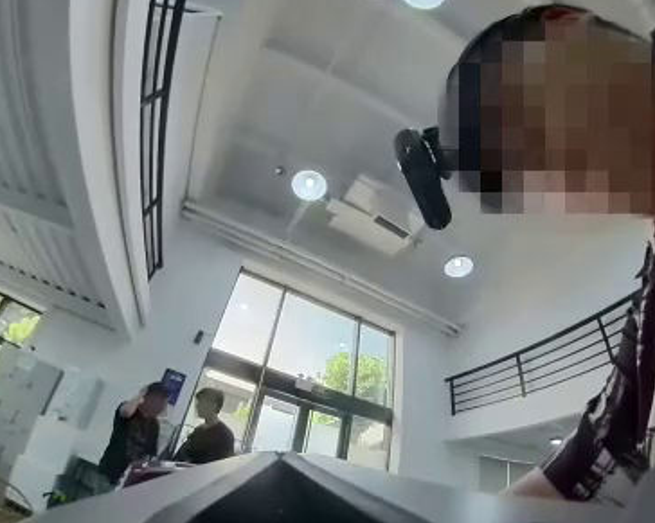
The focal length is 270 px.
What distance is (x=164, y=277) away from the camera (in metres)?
3.775

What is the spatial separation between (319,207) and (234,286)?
83.72 inches

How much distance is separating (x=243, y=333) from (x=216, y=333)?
0.448 metres

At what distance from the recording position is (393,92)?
13.140ft

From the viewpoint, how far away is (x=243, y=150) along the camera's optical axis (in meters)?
4.712

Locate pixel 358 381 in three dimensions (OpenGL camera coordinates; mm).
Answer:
(634, -2169, -4700)

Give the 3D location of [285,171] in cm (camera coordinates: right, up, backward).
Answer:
(-73.0, 165.9, -497.5)

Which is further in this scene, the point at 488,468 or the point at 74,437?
the point at 488,468

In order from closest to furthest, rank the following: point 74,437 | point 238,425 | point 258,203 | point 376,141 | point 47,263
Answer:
point 74,437, point 47,263, point 238,425, point 376,141, point 258,203

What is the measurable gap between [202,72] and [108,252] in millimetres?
2567

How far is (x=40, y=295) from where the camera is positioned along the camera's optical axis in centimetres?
250.5

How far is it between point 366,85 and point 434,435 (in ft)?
19.719

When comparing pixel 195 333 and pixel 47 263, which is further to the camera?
pixel 195 333

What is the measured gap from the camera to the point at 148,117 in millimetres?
2023

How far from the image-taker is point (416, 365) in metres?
5.233

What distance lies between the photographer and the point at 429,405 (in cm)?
478.9

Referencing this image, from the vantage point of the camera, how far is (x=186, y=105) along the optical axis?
2959 mm

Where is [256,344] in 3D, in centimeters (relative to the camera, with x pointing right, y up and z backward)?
(-112.2, -131.4, -411.0)

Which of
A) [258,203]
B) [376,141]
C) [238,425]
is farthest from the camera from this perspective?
[258,203]

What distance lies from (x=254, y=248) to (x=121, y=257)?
279.8 cm

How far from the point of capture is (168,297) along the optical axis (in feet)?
11.875

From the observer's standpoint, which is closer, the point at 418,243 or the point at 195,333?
the point at 195,333

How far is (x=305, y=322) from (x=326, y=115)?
3509 mm
